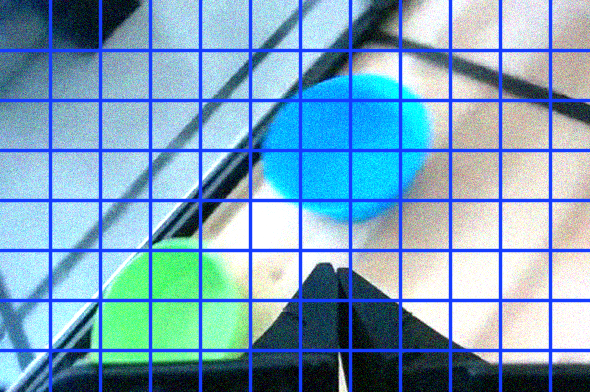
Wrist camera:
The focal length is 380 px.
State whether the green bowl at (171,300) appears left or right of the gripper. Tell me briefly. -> It's left for the green bowl at (171,300).
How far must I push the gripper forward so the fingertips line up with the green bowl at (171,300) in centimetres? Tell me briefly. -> 18.3 cm from the fingertips.
